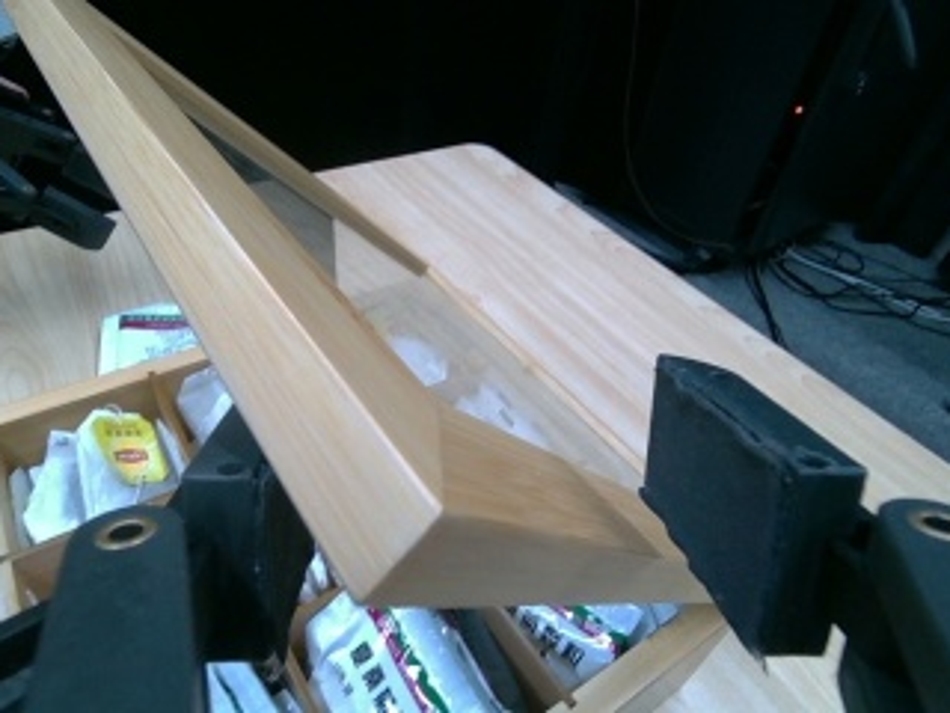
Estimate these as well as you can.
For the yellow tag @ (126,435), the width is 21 mm.
